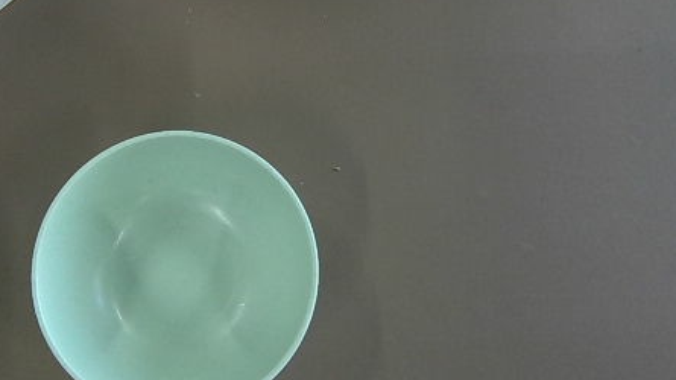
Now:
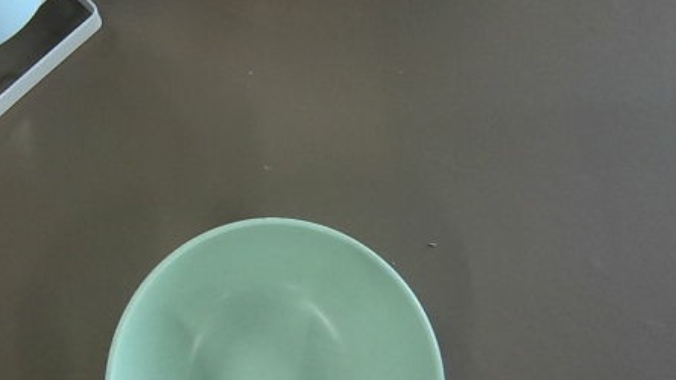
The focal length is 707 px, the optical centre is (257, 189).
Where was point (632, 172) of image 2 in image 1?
[523, 115]
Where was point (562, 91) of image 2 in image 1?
[467, 40]
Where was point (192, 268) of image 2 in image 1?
[115, 171]
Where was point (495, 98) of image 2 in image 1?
[406, 43]
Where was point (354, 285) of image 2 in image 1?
[255, 194]
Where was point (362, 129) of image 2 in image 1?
[284, 65]
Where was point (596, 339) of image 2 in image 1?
[474, 258]
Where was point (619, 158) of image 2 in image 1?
[512, 102]
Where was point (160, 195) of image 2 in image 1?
[101, 114]
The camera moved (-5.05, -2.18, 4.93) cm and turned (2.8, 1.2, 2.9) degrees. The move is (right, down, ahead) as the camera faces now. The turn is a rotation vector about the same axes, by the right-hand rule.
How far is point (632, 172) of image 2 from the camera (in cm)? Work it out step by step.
Same point in image 1: (523, 115)
Lens distortion: small
Corrected for the turn = (523, 115) rotated by (-2.8, -1.2, -2.9) degrees = (502, 137)
Shift in x = 502 - 632 = -130 px
Pixels from centre = 502 - 257 = 245 px
Depth = (focal length × move right - pixels from centre × move ahead) / shift = (707 × (-5.05) - 245 × 4.93) / (-130) = (-3570.35 - 1207.85) / (-130) = -4778.2 / (-130) = 36.8 cm
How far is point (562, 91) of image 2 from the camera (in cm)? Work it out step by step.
Same point in image 1: (467, 40)
Lens distortion: small
Corrected for the turn = (467, 40) rotated by (-2.8, -1.2, -2.9) degrees = (442, 67)
Shift in x = 442 - 562 = -120 px
Pixels from centre = 442 - 257 = 185 px
Depth = (focal length × move right - pixels from centre × move ahead) / shift = (707 × (-5.05) - 185 × 4.93) / (-120) = (-3570.35 - 912.05) / (-120) = -4482.4 / (-120) = 37.4 cm
